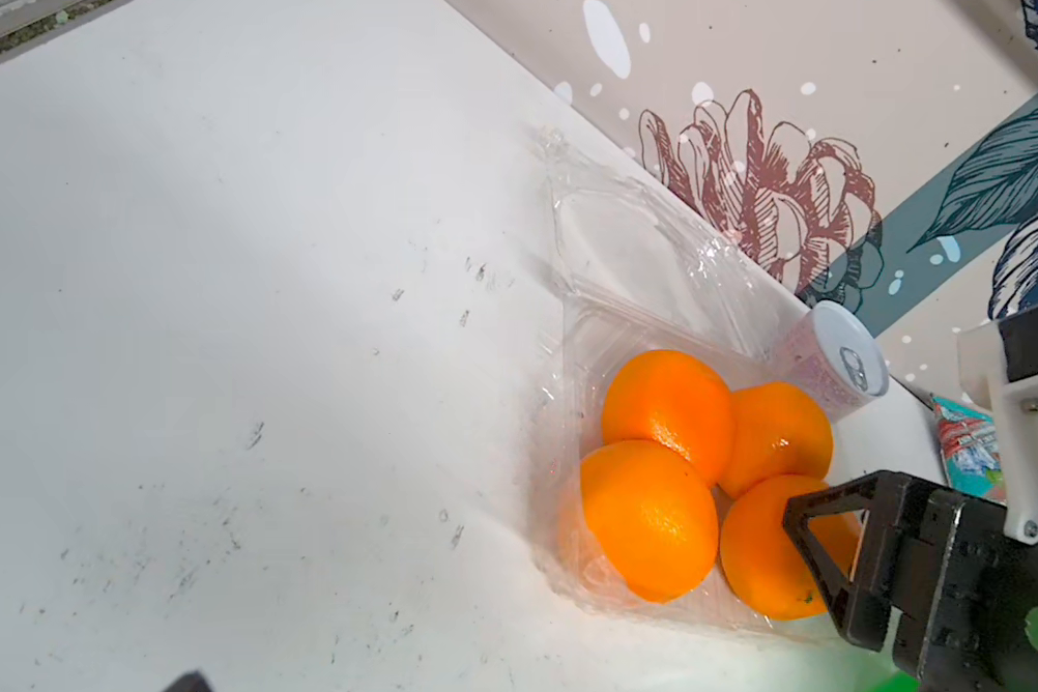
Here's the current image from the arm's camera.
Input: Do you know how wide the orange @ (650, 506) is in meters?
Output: 0.056 m
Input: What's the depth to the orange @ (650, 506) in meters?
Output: 0.321 m
